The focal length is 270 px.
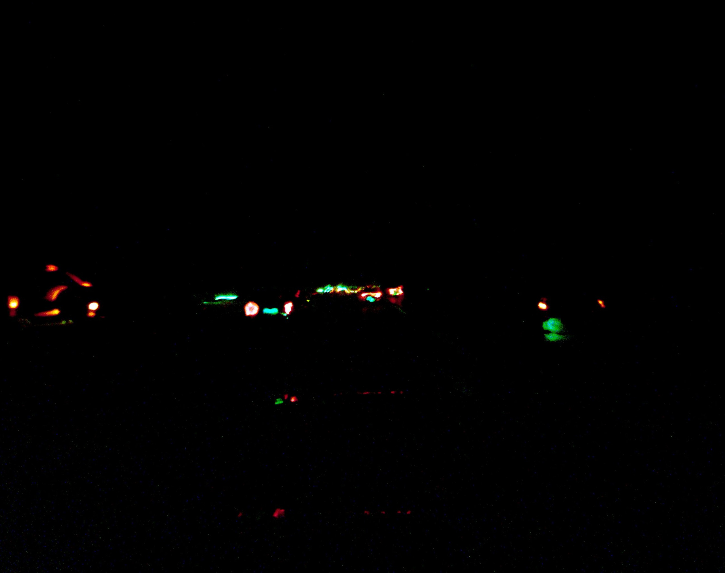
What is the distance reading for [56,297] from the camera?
19.4 ft

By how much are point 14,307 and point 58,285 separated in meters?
0.90

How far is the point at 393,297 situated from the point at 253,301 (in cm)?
3065

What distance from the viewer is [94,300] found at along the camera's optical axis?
21.9 ft

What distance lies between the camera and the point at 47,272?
5.83m

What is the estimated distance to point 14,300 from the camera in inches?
205

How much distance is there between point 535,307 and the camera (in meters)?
5.75

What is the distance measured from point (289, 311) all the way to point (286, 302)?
33 centimetres

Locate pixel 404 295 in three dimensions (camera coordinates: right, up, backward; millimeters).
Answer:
(5088, -1472, -37937)

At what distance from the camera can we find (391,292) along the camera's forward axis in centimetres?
3808

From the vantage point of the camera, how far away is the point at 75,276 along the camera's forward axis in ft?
20.9

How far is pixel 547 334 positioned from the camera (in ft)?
17.1

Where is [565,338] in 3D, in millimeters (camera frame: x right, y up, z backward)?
(3428, -913, -4701)

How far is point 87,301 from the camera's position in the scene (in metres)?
6.52

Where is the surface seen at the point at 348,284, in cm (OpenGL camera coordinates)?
(-438, 19, -6117)

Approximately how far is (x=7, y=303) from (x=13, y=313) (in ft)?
0.64
